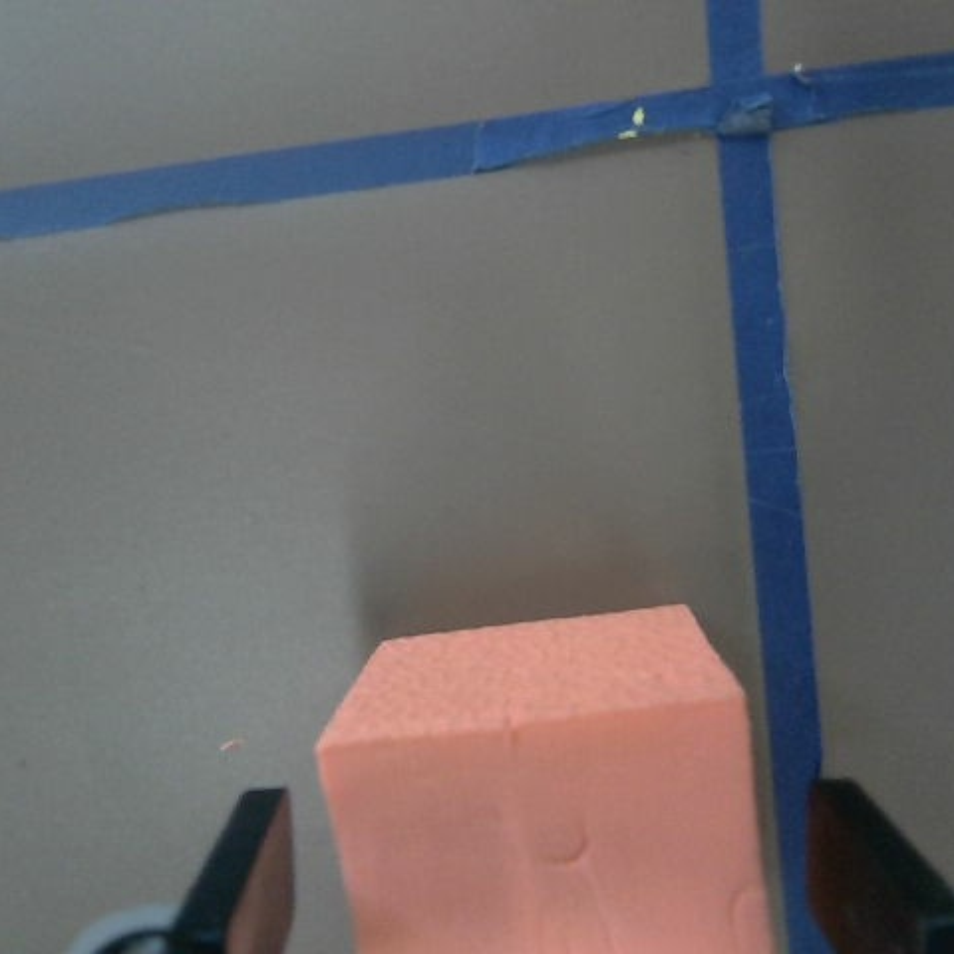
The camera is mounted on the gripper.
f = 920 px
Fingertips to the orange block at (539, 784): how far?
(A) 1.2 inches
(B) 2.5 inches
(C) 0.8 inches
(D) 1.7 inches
D
